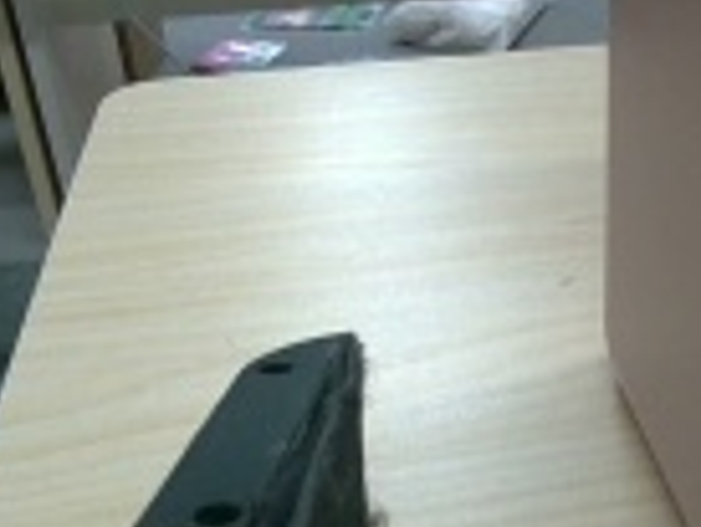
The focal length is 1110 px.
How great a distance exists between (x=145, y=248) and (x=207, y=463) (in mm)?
289

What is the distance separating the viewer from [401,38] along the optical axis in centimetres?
239.4

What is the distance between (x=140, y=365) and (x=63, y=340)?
0.089 ft

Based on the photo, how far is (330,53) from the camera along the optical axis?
2.361m

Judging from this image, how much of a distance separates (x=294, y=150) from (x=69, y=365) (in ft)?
0.473

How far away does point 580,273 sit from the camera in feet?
1.073

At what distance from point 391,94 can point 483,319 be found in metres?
0.179

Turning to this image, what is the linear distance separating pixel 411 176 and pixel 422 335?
0.337 ft

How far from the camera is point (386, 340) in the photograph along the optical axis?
1.001 feet

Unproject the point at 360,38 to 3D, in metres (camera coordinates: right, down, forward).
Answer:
(0.033, -0.477, 2.429)

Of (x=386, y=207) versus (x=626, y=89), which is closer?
(x=626, y=89)

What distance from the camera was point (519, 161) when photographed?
40.0 centimetres

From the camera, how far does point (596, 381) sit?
0.920ft

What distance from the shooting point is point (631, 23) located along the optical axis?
0.226 metres

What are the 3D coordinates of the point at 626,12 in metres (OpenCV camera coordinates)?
(0.058, -0.052, 0.228)

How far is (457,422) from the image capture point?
271 millimetres

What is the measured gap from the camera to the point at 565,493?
0.803 ft

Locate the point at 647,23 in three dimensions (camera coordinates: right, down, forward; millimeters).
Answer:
(58, -47, 215)

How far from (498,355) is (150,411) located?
90mm
